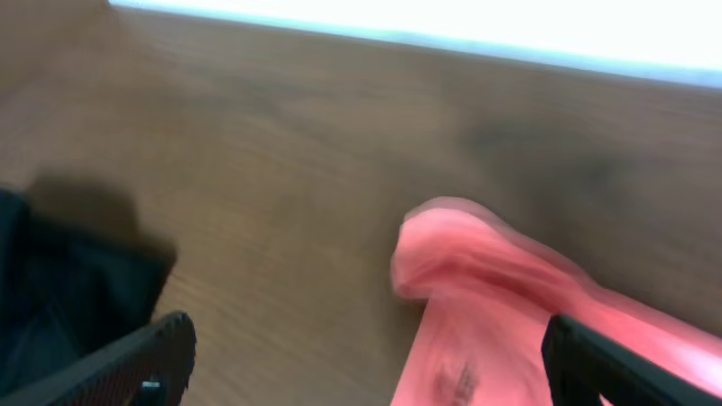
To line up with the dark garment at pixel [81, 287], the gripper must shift left.
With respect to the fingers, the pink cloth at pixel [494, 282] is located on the right.
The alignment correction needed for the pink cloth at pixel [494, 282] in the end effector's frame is 3 inches right and 3 inches down.
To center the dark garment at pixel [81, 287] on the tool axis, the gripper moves 7 inches left and 3 inches down.
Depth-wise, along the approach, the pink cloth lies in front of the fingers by 4 inches.
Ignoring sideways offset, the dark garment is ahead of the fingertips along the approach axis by 4 inches.
